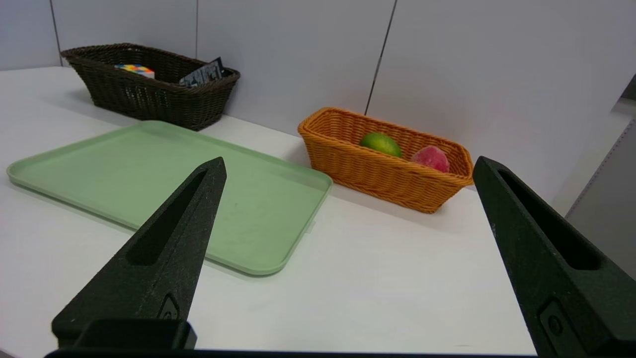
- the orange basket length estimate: 257 mm.
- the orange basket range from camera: 515 mm.
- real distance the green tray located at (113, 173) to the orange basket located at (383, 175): 398 mm.
